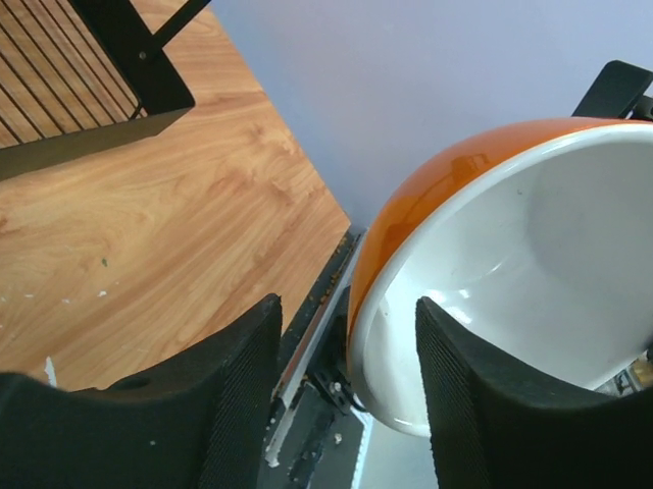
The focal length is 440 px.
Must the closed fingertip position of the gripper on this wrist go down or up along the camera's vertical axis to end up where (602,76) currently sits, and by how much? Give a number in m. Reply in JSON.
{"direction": "up", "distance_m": 0.101}

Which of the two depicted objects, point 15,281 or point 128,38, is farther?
point 128,38

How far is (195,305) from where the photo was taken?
379 mm

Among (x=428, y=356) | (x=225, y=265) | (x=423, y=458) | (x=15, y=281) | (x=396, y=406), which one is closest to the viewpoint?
(x=428, y=356)

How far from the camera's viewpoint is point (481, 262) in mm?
171

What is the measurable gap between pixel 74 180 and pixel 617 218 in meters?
0.35

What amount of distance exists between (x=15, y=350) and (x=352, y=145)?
23.42 inches

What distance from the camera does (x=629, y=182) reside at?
0.13 meters

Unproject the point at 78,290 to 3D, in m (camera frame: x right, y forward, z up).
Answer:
(-0.164, 0.298, -0.031)

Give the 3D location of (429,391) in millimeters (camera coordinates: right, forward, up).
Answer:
(27, 115, -39)

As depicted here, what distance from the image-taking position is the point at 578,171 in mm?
142

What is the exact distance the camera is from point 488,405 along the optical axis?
67 mm

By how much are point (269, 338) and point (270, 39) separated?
0.71 m

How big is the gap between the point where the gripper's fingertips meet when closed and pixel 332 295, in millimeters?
445

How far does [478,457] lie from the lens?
7.2 centimetres

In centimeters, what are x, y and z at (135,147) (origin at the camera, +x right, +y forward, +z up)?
(-17.3, 40.8, 8.8)

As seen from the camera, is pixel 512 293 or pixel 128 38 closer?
pixel 512 293

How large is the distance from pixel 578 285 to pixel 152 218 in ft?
1.09

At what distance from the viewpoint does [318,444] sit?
0.42m

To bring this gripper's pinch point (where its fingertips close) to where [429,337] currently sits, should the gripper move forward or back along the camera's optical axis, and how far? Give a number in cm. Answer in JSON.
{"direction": "back", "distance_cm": 3.0}

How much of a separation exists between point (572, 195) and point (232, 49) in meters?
0.65

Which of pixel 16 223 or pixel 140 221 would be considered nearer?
pixel 16 223

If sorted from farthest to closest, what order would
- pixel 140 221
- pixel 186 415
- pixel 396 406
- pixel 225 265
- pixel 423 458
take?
pixel 423 458 → pixel 225 265 → pixel 140 221 → pixel 396 406 → pixel 186 415

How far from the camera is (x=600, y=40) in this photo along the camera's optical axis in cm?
60.8

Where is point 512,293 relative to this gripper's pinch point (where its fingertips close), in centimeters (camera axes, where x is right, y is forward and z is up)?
(6.7, 2.3, 0.0)

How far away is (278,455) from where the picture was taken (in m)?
0.38

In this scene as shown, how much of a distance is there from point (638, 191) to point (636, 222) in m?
0.01
